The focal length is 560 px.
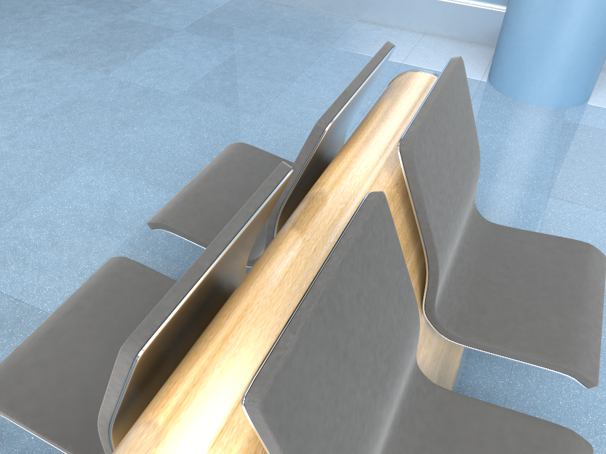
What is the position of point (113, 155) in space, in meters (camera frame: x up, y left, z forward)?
(0.33, 0.89, 2.62)

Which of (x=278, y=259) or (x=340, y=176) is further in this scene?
(x=340, y=176)

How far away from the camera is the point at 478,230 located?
170 centimetres

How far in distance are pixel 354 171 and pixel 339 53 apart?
250 centimetres

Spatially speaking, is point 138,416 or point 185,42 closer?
point 138,416

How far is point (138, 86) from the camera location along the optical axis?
10.3 feet

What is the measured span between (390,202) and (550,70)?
2.21 meters

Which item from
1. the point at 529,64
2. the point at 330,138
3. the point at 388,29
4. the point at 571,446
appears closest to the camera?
the point at 571,446

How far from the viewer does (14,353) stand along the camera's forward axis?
1325mm

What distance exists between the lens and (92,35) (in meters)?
3.62

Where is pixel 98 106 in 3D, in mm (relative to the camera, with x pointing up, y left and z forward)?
(637, 1080, 2950)

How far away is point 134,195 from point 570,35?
2.28 metres

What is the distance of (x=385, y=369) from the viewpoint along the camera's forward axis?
1022mm

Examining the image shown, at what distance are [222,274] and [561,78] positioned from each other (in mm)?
2601

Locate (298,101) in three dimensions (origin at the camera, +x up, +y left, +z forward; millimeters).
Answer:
(693, 24, 3059)

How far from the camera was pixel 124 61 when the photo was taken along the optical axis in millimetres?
3361

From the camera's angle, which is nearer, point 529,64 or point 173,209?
point 173,209

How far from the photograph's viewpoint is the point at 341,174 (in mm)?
1238

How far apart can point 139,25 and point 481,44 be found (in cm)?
230

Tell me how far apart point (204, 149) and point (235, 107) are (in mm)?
424

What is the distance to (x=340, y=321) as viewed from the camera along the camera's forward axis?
0.87m

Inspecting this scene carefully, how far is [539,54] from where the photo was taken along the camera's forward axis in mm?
2929

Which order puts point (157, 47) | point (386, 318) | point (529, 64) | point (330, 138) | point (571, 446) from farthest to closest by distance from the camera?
point (157, 47) > point (529, 64) > point (330, 138) > point (571, 446) > point (386, 318)
